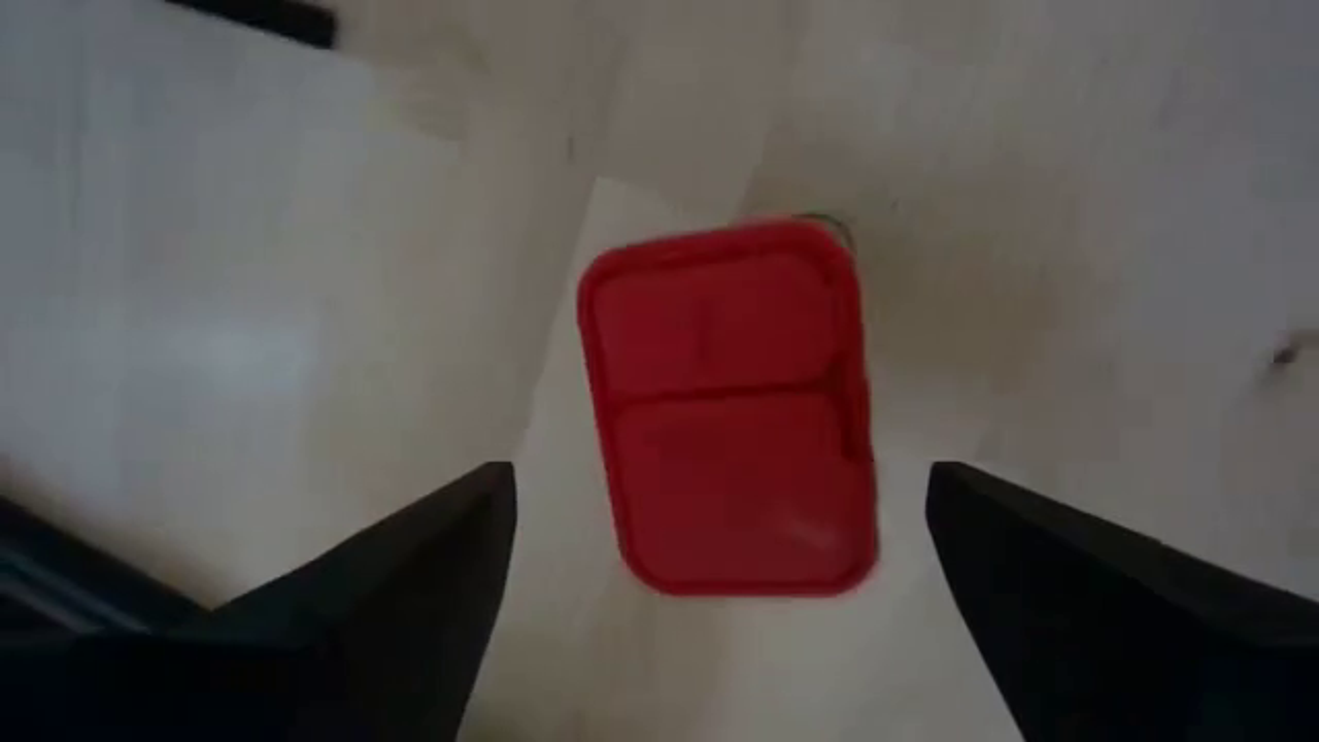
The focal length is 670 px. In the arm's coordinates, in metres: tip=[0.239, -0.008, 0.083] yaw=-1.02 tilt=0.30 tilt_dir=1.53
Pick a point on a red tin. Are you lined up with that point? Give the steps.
Red tin: pixel (732, 409)
Spot straight below the gripper: (733, 476)
Error right in the picture ≈ -0.001 m
Error up in the picture ≈ 0.012 m
Picture right, in the arm's axes = (cos(yaw), sin(yaw)) = (cos(-1.02), sin(-1.02)) = (0.523, -0.852)
Picture up, in the arm's axes = (-sin(yaw), cos(yaw)) = (0.852, 0.523)
Move = error right · picture right + error up · picture up = -0.001 · (0.523, -0.852) + 0.012 · (0.852, 0.523) = (0.010, 0.007) m
New position = tip + move = (0.239, -0.008) + (0.010, 0.007) = (0.249, -0.001) m
Length of the move = √(0.010² + 0.007²) = 0.012 m
Lined up (within 0.02 m)? 0.012 < 0.02, so yes
